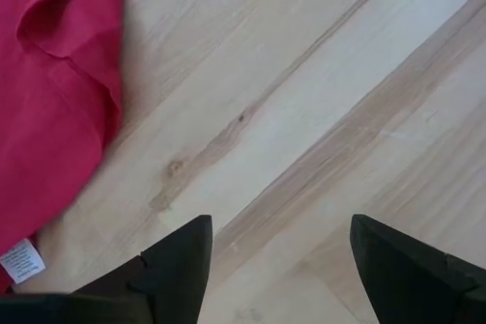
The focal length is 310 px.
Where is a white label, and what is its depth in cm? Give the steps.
Pixel: (17, 261)
Edges: (7, 273), (37, 251)
Span in the image = √((37 − 7)² + (273 − 251)²) = 37 px
Actual span ≈ 2.8 cm
Distance = focal length × actual span ÷ span in the image = 310 × 2.8 ÷ 37 = 23.5 cm
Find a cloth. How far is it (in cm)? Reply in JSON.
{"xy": [45, 115], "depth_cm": 22.7}
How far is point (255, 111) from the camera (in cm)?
20.4
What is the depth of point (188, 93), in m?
0.215
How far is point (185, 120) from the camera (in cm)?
21.4
